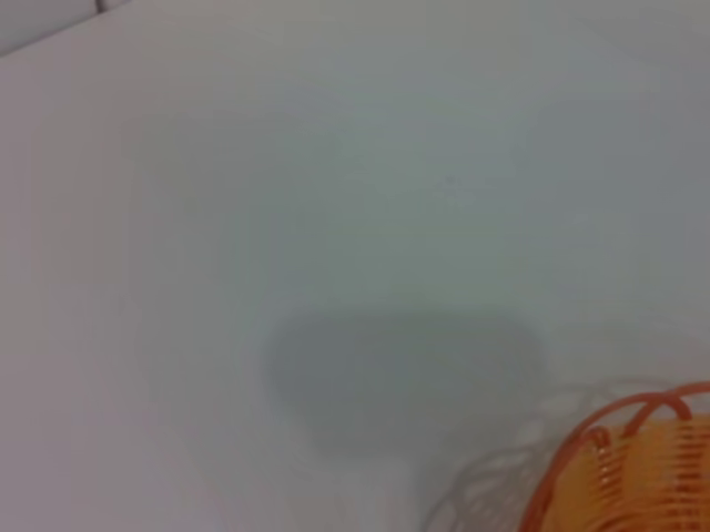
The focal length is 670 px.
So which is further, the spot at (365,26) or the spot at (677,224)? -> The spot at (365,26)
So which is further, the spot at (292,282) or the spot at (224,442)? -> The spot at (292,282)
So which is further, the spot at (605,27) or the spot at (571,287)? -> The spot at (605,27)
